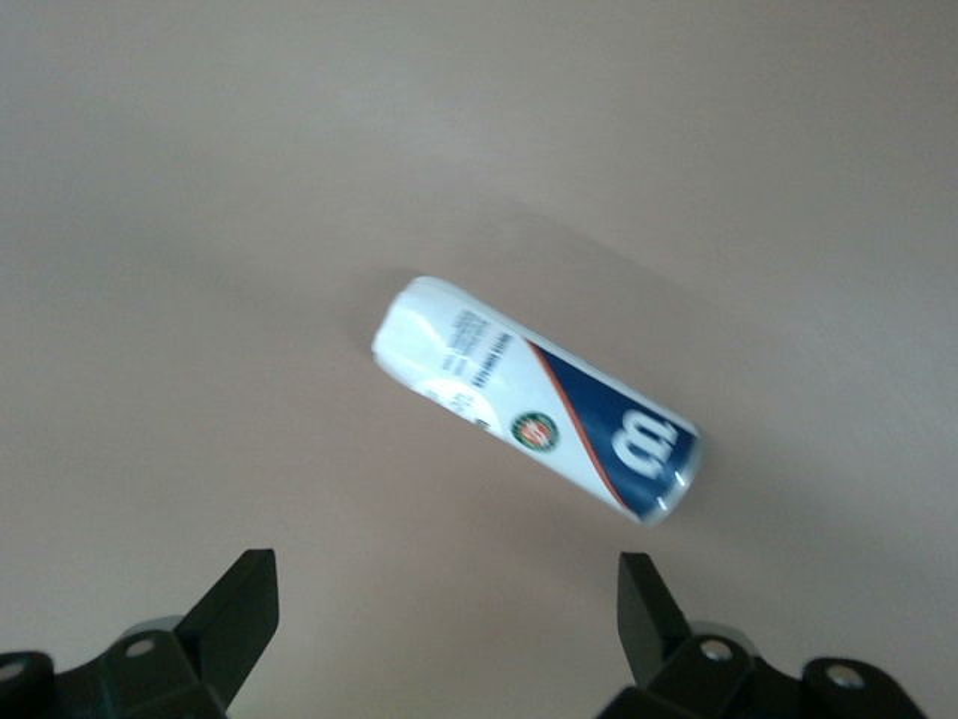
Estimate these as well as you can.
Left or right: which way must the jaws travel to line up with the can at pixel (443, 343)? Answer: Left.
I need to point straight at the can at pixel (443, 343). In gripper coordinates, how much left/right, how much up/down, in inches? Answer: Move 0.6in to the left and 2.3in up.
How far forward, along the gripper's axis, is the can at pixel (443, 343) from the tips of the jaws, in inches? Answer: 7.7in along the approach axis.
